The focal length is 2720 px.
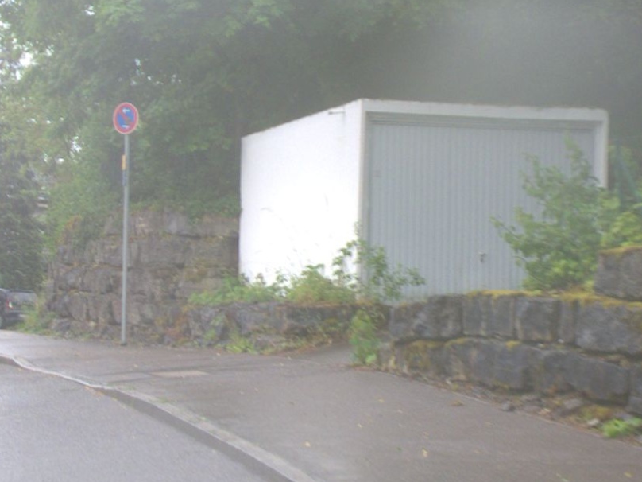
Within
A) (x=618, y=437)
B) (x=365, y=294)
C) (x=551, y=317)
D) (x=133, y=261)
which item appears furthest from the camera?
(x=133, y=261)

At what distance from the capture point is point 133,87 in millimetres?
40410

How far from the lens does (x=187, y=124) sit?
1446 inches

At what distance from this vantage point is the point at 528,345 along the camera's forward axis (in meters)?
20.3

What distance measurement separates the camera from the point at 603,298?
18940 millimetres

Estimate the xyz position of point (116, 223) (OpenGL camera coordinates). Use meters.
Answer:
(-3.21, 0.27, -42.67)

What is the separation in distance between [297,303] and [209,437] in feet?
41.2

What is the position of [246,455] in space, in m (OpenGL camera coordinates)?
(-0.45, -1.28, -16.36)

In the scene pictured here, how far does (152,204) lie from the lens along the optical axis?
3919 cm

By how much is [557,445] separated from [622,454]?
72 centimetres

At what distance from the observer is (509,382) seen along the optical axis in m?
20.5

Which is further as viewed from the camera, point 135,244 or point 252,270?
point 135,244

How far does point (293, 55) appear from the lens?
45.6 meters

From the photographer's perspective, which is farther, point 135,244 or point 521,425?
point 135,244

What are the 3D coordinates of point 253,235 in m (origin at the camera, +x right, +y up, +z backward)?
(-0.92, 0.08, -36.87)

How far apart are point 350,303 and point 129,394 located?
8.19 metres

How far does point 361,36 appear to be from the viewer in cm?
3797

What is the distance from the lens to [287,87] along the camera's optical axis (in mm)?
37418

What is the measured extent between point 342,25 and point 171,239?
3940mm

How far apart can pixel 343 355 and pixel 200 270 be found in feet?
40.1

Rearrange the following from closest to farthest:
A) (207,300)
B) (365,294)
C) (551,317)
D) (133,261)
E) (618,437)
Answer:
(618,437) < (551,317) < (365,294) < (207,300) < (133,261)

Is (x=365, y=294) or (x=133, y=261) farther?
(x=133, y=261)

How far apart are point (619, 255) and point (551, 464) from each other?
249 inches
